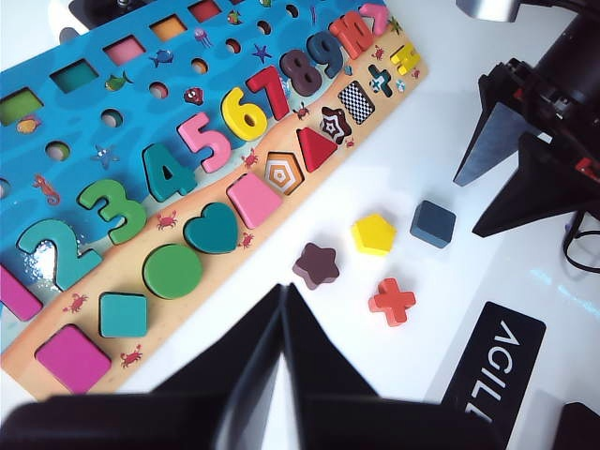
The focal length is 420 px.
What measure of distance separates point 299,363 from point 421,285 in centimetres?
28.3

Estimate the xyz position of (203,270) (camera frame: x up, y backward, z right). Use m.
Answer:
(-0.031, -0.293, -0.072)

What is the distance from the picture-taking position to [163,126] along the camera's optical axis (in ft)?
0.99

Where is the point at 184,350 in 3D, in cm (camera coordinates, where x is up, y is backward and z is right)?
(-7.7, -26.6, -7.7)

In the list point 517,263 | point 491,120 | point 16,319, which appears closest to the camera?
point 16,319

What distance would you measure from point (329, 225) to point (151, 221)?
0.443 feet

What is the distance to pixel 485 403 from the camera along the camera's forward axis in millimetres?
352

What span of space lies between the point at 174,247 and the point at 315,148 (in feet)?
0.47

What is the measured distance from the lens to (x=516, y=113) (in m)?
0.29

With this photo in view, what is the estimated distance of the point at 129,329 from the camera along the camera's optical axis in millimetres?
257

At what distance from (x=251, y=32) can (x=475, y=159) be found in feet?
0.68

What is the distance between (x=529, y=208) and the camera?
0.860 ft

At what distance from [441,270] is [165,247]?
0.22 m

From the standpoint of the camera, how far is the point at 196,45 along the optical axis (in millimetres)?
325

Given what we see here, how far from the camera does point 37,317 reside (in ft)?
0.80

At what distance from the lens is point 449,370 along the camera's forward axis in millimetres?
353

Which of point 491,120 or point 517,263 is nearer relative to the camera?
point 491,120

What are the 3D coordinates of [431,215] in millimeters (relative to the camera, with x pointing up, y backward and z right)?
(9, -368, 107)

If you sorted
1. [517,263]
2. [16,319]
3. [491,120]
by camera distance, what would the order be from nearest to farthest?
[16,319], [491,120], [517,263]

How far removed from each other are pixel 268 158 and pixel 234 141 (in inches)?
1.23

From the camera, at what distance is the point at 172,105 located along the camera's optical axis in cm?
30.9

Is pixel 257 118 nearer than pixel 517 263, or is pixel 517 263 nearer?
pixel 257 118

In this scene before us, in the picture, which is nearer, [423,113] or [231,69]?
[231,69]
